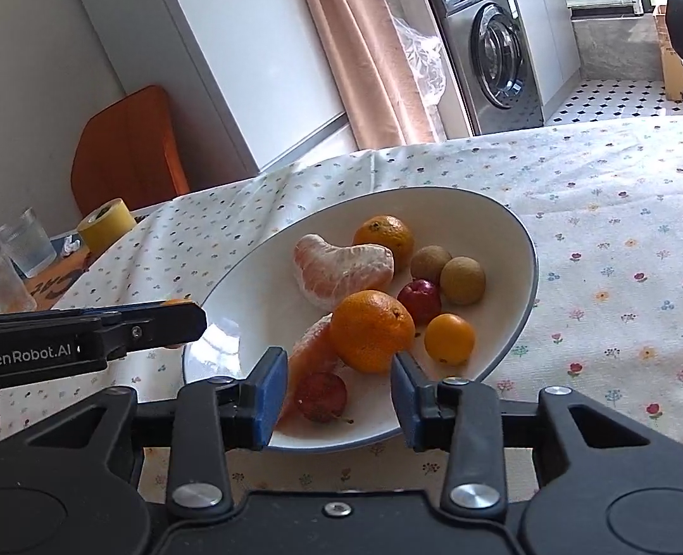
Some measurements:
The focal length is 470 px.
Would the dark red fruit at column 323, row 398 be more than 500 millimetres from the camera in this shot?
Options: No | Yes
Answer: No
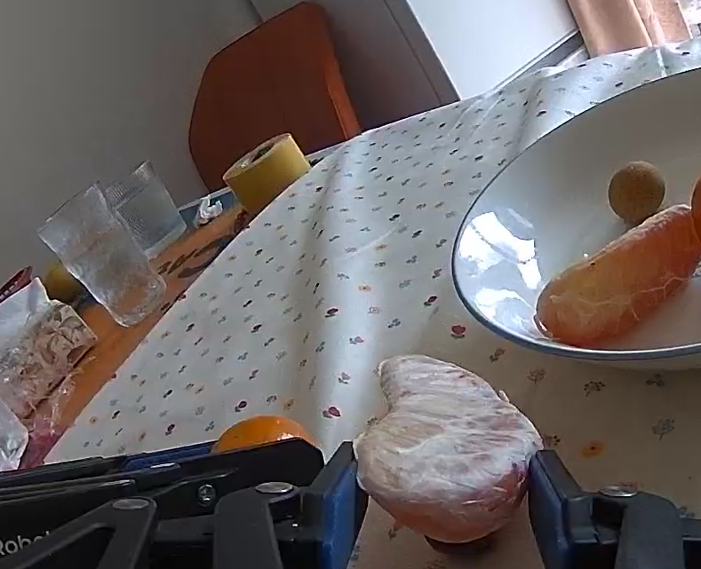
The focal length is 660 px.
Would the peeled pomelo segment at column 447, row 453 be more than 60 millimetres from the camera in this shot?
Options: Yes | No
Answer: Yes
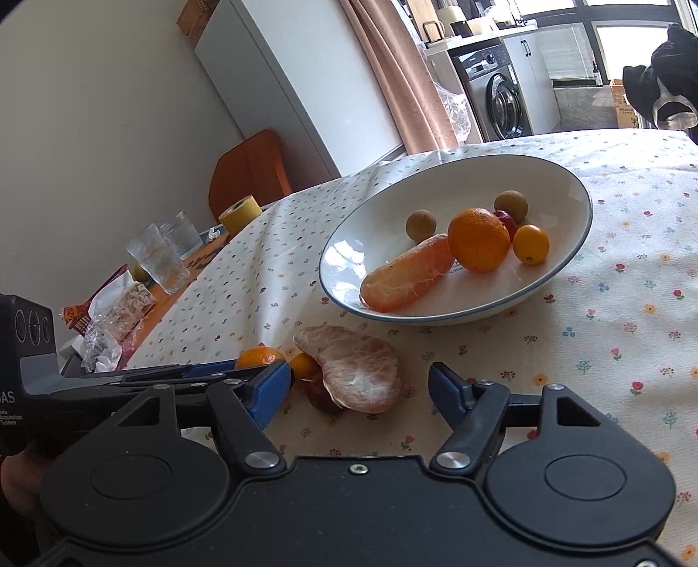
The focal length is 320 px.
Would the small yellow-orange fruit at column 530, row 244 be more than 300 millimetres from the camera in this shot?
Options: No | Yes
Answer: No
